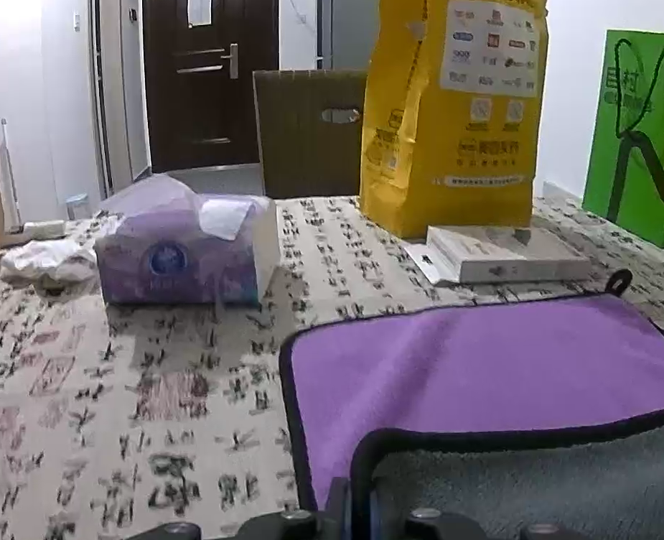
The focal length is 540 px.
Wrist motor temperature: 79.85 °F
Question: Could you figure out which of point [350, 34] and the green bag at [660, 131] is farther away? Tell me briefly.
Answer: I'd go with point [350, 34].

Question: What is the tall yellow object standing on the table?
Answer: It is a yellow bag with printing on it.

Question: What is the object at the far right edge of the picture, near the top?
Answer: A green bag

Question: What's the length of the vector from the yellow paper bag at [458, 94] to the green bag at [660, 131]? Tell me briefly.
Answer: Approximately 28.7 centimetres.

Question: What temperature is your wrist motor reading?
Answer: 79.85 °F

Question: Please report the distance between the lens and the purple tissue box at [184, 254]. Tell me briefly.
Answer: I'd estimate 39.9 centimetres.

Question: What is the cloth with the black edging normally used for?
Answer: It is normally used for wiping and drying surfaces.

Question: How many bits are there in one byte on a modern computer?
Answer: Eight bits

